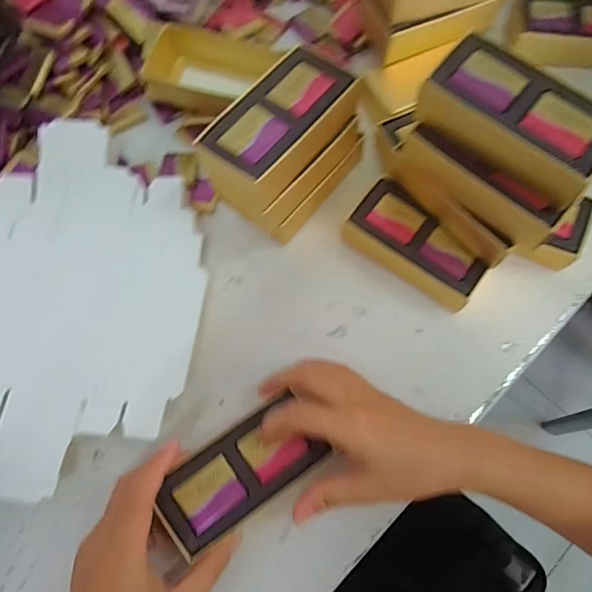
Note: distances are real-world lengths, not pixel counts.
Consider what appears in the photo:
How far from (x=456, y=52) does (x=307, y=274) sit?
184mm

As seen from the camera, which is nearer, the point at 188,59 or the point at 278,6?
the point at 188,59

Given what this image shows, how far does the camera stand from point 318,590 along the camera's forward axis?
26.7 centimetres

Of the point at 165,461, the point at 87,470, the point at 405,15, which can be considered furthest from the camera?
the point at 405,15

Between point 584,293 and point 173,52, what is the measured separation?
426 mm

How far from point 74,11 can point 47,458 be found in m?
0.38

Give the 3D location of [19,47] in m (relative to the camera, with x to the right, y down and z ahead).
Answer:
(-0.232, -0.209, 0.396)

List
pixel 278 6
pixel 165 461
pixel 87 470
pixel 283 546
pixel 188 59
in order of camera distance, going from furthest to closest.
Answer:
pixel 278 6
pixel 188 59
pixel 87 470
pixel 283 546
pixel 165 461

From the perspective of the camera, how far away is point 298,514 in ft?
0.82

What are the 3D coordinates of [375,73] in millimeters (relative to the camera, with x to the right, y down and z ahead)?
(73, -197, 386)

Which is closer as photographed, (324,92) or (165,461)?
(165,461)

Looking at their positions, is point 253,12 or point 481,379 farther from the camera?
point 253,12

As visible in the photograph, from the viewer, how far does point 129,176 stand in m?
0.36

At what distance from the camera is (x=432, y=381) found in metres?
0.32

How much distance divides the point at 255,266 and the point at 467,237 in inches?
6.77

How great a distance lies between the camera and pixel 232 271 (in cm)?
35.7

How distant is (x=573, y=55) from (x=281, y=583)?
1.752 ft

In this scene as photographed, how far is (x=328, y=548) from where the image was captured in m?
0.28

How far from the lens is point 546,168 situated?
0.780 ft

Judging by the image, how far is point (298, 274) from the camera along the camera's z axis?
0.35 metres

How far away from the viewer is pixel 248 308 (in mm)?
346

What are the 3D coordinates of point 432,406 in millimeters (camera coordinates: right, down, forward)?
(105, 86, 305)

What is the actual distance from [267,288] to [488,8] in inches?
12.03
